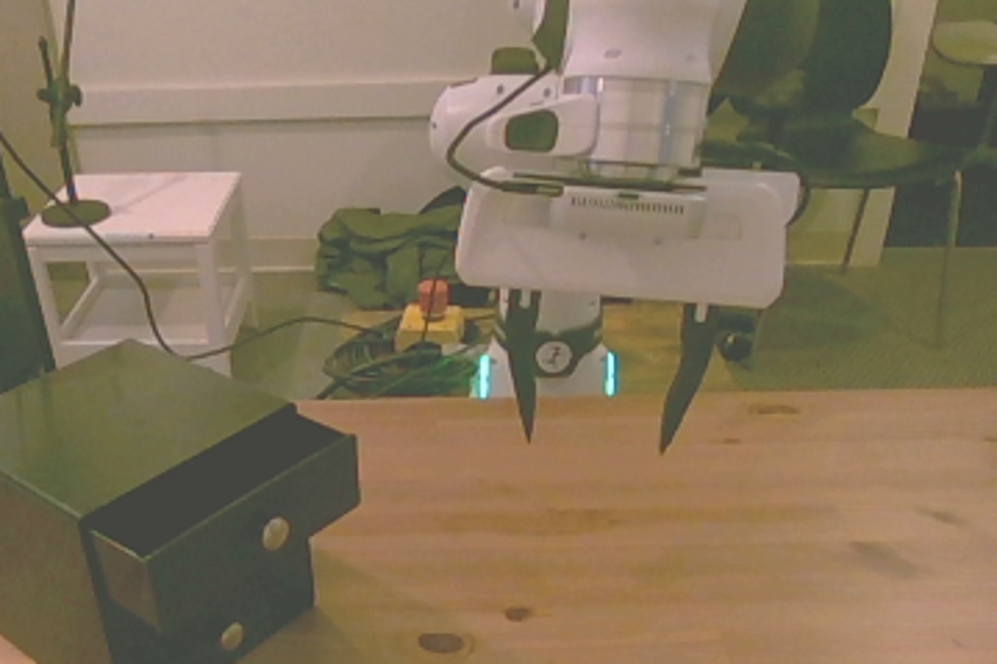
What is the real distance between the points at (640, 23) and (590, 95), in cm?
4.6
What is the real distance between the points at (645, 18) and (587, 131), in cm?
6.6
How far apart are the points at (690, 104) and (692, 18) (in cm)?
4.5
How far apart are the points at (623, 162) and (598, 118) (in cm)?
2.9
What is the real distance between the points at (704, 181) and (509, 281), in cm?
12.8
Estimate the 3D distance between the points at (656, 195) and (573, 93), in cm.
7.7
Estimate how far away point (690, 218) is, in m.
0.654
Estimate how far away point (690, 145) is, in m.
0.627
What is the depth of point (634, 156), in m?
0.622
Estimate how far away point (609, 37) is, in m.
0.612
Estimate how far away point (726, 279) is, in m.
0.659
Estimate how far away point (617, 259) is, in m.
0.666
